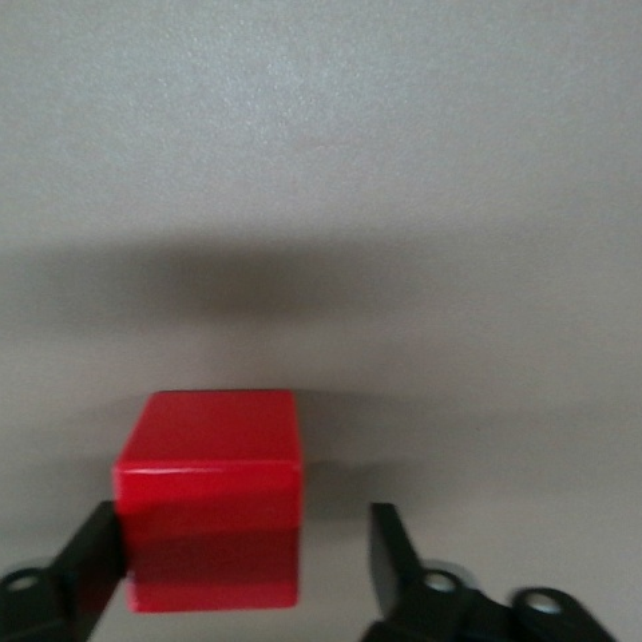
To face the red block located at [210, 503] head-on, the hand should translate 0.8 cm to the left and 1.8 cm up.
